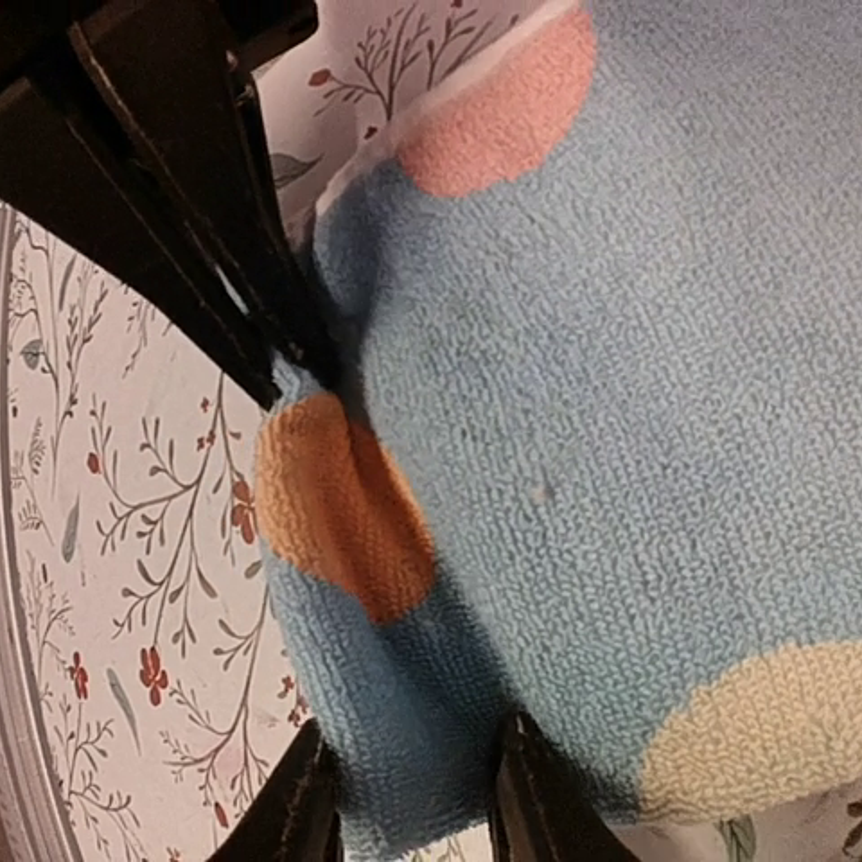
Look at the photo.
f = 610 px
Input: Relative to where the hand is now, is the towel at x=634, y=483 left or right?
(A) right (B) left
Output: (A)
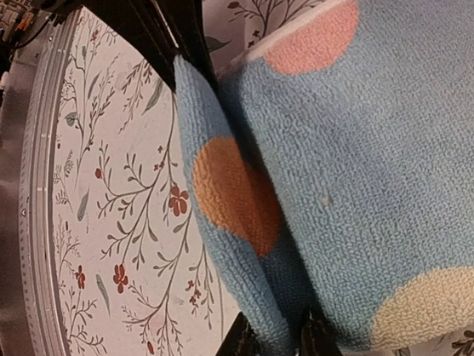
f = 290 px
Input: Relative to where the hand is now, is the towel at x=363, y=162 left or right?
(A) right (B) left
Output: (A)
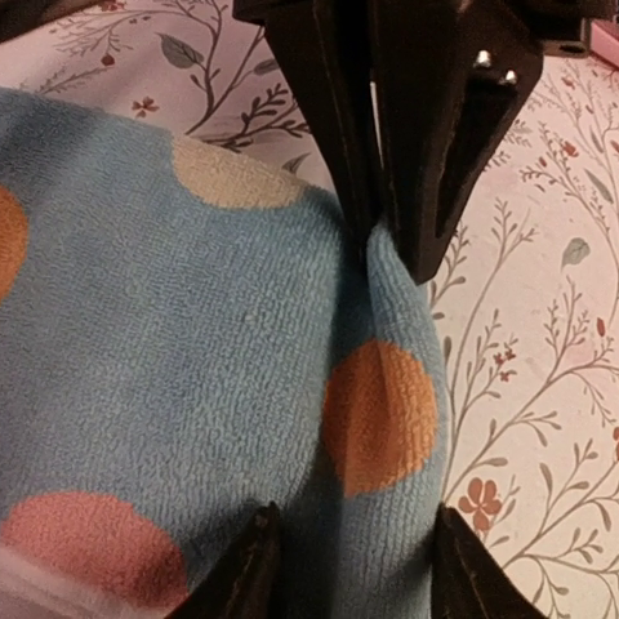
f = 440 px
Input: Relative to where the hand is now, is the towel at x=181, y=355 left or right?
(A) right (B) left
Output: (B)
